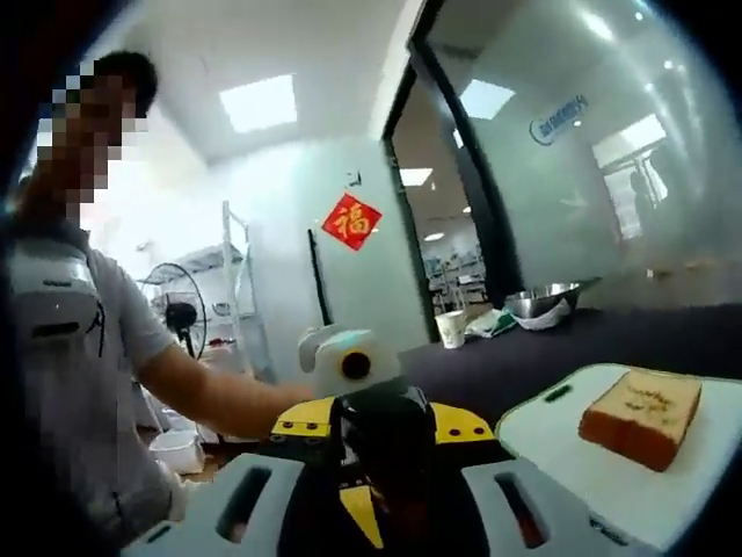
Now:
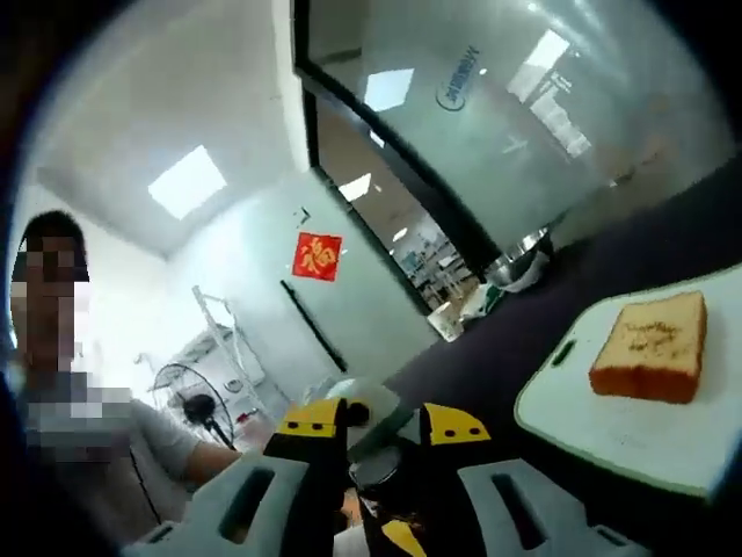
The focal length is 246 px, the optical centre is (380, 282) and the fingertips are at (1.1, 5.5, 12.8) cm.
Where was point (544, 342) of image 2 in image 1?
[541, 379]
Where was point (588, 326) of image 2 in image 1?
[587, 379]
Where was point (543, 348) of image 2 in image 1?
[538, 383]
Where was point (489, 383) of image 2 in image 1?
[475, 397]
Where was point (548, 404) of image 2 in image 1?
[531, 432]
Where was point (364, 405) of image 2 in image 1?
[366, 357]
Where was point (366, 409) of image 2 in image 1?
[368, 361]
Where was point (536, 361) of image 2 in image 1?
[529, 392]
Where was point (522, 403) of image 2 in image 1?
[505, 423]
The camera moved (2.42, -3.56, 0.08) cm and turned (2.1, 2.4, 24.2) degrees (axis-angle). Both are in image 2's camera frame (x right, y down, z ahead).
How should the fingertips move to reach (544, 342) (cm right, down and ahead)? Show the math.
In image 1: (541, 379)
Lens distortion: too large to triangulate
Depth by eye ≈ 25.9 cm
Right of the camera ≈ 21.1 cm
Down from the camera ≈ 7.7 cm
Offset = (right, down, depth) − fingertips = (21.1, 7.7, 25.9) − (1.1, 5.5, 12.8) = (20.0, 2.2, 13.1) cm
Would closing now pinch that exact spot? no
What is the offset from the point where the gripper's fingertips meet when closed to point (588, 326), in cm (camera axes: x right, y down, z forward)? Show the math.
In image 1: (587, 379)
Lens distortion: too large to triangulate
Depth by eye ≈ 20.4 cm
Right of the camera ≈ 23.9 cm
Down from the camera ≈ 5.0 cm
Offset = (right, down, depth) − fingertips = (23.9, 5.0, 20.4) − (1.1, 5.5, 12.8) = (22.8, -0.5, 7.6) cm
Would closing now pinch that exact spot? no
